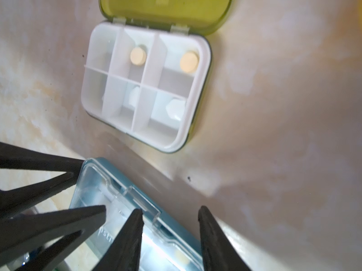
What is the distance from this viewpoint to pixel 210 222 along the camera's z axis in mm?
82

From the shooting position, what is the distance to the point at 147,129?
0.105m

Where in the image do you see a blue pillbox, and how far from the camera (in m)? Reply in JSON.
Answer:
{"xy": [99, 185], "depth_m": 0.128}

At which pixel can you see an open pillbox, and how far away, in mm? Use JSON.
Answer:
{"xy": [146, 89], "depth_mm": 98}

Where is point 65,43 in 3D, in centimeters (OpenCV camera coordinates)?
(-11.6, -8.6, 14.3)

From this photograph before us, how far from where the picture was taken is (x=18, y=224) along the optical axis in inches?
2.70

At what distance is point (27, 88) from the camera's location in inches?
6.80

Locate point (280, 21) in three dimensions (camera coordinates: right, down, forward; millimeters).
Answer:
(52, -56, 83)

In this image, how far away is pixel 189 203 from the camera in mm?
110

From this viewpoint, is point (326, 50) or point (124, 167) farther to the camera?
point (124, 167)

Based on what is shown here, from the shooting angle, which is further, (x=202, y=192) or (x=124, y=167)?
(x=124, y=167)

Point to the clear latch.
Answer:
(144, 204)

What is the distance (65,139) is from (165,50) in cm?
13.7

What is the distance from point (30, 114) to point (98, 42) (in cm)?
14.1

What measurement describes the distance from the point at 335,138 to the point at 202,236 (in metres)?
0.084

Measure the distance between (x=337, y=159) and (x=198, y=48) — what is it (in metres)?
0.089

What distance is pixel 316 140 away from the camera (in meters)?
0.083

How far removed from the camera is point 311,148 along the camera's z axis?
0.275 ft

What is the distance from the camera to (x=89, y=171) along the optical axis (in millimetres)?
126

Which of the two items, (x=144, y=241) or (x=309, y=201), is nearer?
(x=309, y=201)
